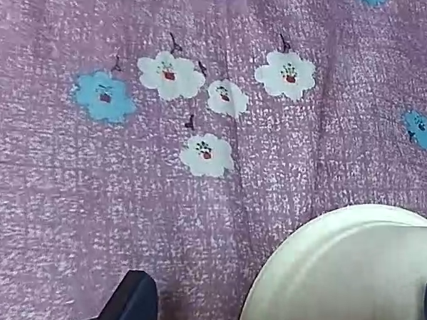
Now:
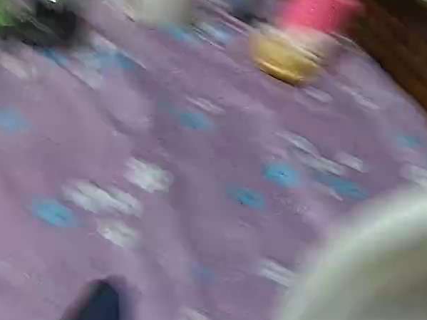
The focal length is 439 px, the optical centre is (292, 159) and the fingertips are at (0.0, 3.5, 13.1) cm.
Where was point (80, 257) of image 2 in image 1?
[124, 188]
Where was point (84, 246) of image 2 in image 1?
[137, 168]
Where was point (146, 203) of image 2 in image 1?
[261, 108]
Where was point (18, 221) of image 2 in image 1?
[37, 101]
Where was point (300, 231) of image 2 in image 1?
out of view
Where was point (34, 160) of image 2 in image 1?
out of view
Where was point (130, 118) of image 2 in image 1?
out of view
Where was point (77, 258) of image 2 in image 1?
[118, 188]
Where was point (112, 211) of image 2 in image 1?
[200, 110]
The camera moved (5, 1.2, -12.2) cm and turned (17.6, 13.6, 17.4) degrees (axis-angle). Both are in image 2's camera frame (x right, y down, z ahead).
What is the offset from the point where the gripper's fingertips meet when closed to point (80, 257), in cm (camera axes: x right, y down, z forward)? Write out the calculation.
Match in image 1: (124, 188)
Lens distortion: large, but it has little effect on this depth
Without the rotation = (124, 188) rotated by (-17.6, -13.6, -17.4) degrees = (11, 425)
Shift in y = 425 - 257 = 168 px
Pixels from centre = 425 - 159 = 266 px
Depth = (focal length * move down - pixels from centre * move ahead) / shift = (439 * 1.2 - 266 * (-12.2)) / 168 = (526.8 - (-3245.2)) / 168 = 3772 / 168 = 22.5 cm
Right of the camera ≈ -12.1 cm
Down from the camera ≈ 5.6 cm
From the fingertips = (right, down, depth) - fingertips = (-12.1, 5.6, 22.5) - (0.0, 3.5, 13.1) = (-12.1, 2.1, 9.4) cm
Would closing now pinch that exact spot? no
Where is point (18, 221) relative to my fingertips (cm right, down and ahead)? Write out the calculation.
Match in image 1: (37, 101)
Lens distortion: too large to triangulate
Depth ≈ 23.0 cm
Right of the camera ≈ -16.8 cm
Down from the camera ≈ 3.8 cm
From the fingertips = (right, down, depth) - fingertips = (-16.8, 3.8, 23.0) - (0.0, 3.5, 13.1) = (-16.8, 0.3, 9.9) cm
Would closing now pinch that exact spot? no
